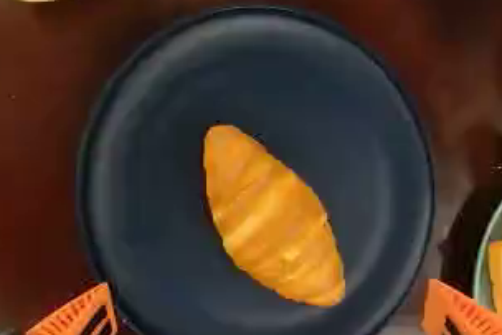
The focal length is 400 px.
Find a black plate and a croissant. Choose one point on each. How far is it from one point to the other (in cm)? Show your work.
Black plate: at (279, 75), depth ≈ 27.8 cm
Croissant: at (269, 217), depth ≈ 23.7 cm
Difference in the image plane ≈ 10.0 cm
Depth difference = 27.8 - 23.7 = 4.1 cm
Straight-line distance = sqrt(difference in the image plane^2 + depth difference^2) = sqrt(10.0^2 + 4.1^2) = 10.8 cm
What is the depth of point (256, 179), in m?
0.240
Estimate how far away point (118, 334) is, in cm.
25.5
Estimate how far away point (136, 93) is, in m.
0.246
